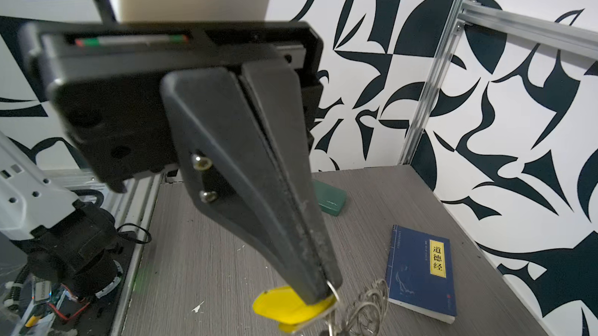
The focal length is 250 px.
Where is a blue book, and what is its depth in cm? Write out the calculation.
Location: (419, 273)
Opposite edges: (387, 268), (452, 279)
Size in pixels = √((452 - 387)² + (279 - 268)²) = 66 px
Actual size ≈ 13.2 cm
Distance from the camera = focal length · actual size / size in pixels = 250 · 13.2 / 66 = 50.0 cm
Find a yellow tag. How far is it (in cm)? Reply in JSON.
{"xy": [436, 245], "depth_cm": 56.6}
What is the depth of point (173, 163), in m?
0.117
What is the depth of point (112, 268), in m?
0.395
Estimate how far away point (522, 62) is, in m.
0.512
